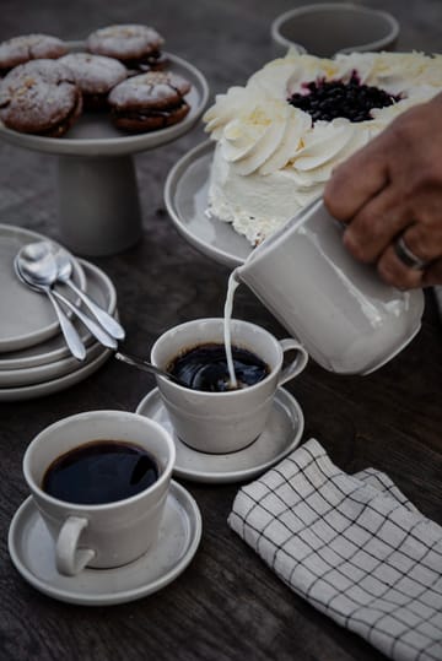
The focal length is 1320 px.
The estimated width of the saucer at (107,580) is 0.134m.
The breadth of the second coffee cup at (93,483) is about 0.103m.
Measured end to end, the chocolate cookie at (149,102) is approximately 0.077m.
